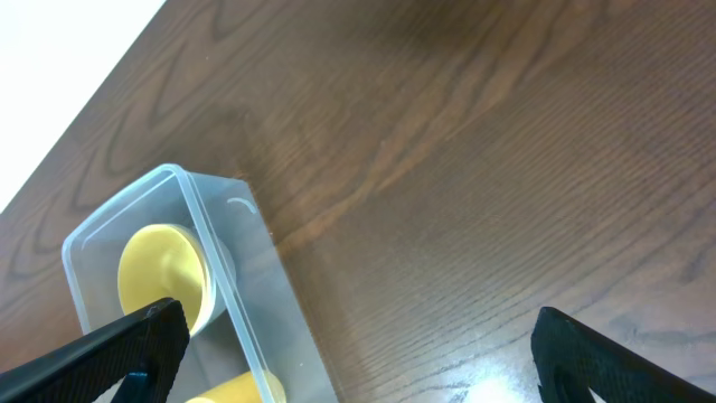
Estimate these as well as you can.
Operator: If you want to line up with the container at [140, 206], is it a left or a right move?
Robot: left
Operator: If you want to line up with the yellow bowl at [162, 266], is it a left or a right move?
Robot: left
Operator: Still short of the container after the jaws advance 10 centimeters straight ahead? Yes or no?
Robot: yes
